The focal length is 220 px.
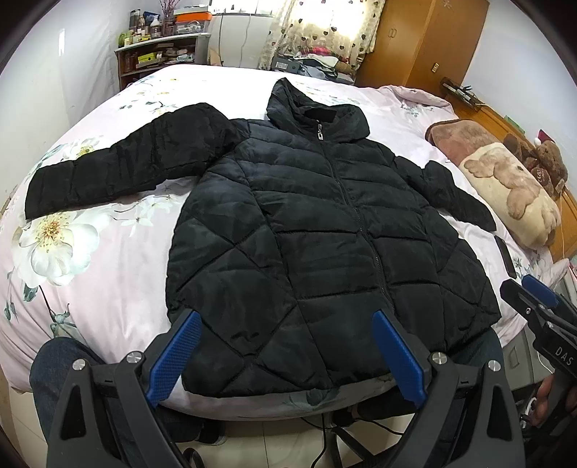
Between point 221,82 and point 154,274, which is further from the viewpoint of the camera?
point 221,82

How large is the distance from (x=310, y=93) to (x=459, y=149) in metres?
0.670

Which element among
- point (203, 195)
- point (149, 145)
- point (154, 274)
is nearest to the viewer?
point (154, 274)

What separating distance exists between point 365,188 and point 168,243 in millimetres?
323

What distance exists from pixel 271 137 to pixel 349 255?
277mm

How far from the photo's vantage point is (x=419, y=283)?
0.254 meters

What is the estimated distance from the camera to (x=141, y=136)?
0.961ft

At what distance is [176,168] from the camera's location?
0.285m

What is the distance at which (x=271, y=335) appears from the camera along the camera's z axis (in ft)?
0.617

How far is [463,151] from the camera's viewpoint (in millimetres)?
663

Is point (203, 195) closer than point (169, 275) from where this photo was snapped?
No

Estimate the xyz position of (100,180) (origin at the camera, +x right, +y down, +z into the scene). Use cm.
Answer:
(-29.2, -8.8, 24.8)

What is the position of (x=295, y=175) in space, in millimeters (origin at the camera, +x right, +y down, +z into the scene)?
(10, -90, 334)

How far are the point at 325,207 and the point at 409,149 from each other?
57.2 centimetres

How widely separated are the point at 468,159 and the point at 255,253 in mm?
919

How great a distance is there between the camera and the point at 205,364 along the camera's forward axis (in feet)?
0.488

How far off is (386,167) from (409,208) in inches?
5.18

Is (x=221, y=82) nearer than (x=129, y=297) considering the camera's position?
No

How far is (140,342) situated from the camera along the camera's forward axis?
171mm

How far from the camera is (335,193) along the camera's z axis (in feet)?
1.107

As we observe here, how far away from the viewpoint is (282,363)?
172 mm

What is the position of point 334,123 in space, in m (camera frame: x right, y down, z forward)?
(0.112, -0.271, 0.492)

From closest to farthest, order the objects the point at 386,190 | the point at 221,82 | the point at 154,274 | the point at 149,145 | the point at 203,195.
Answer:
1. the point at 154,274
2. the point at 203,195
3. the point at 149,145
4. the point at 386,190
5. the point at 221,82
